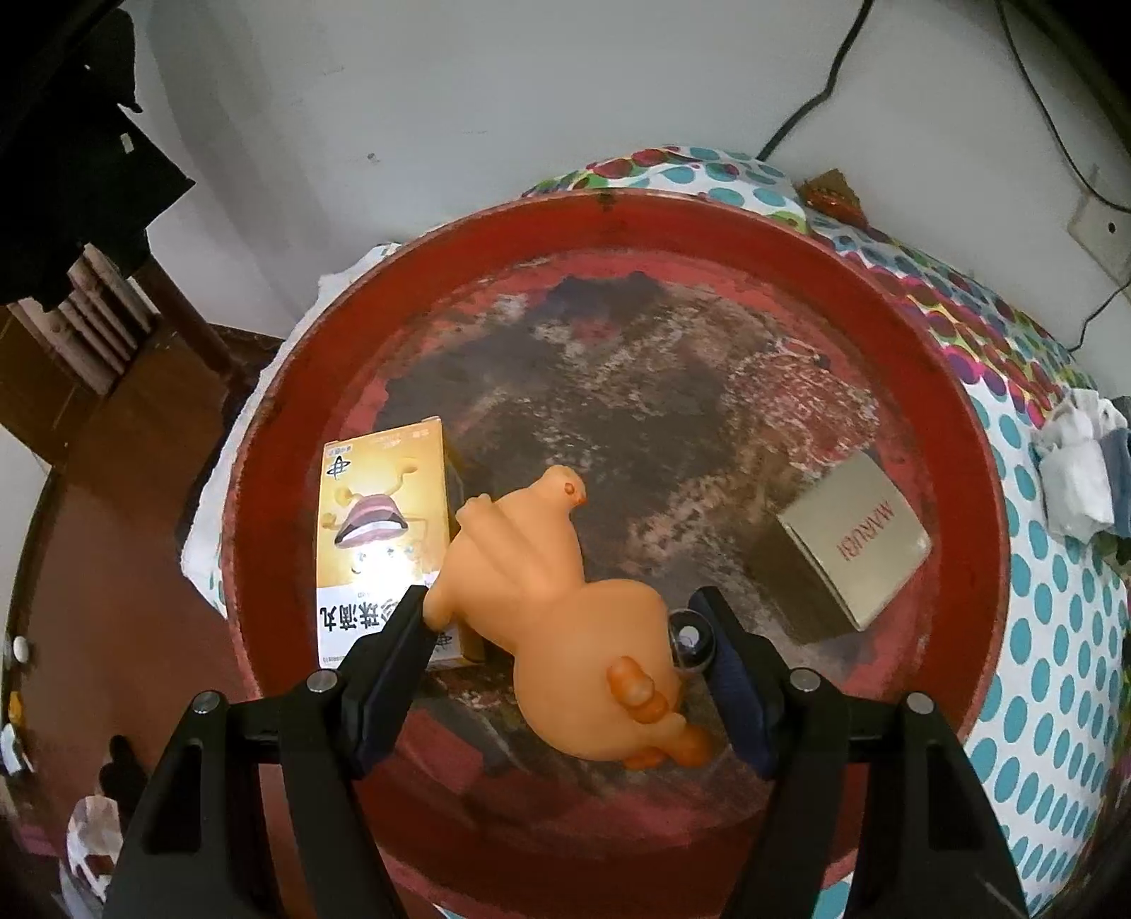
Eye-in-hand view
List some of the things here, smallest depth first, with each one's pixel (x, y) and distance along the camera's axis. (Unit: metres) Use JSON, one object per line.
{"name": "beige cardboard box", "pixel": [837, 555], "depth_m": 0.106}
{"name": "beige cardboard box", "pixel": [384, 528], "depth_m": 0.136}
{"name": "red round tray", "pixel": [700, 364], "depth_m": 0.195}
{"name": "white cloth", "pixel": [200, 554], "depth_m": 0.323}

